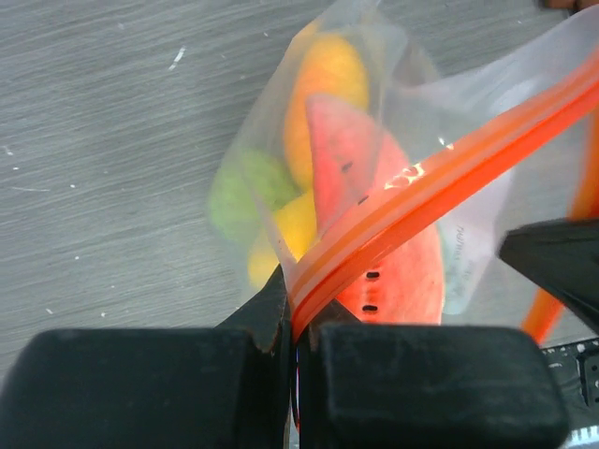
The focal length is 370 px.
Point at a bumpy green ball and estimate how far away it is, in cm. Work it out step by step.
Pixel: (231, 205)
Endpoints: (211, 222), (279, 161)
Size in pixels = √((279 − 211)² + (222 − 161)²) = 91 px
Real size ≈ 9.2 cm
Depth = focal length × real size ÷ size in pixels = 370 × 9.2 ÷ 91 = 37.4 cm
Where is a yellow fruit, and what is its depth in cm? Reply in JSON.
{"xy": [331, 67], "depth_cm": 32.0}
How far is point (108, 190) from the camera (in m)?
0.355
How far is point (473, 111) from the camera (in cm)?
33.5
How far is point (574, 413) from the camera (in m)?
0.408
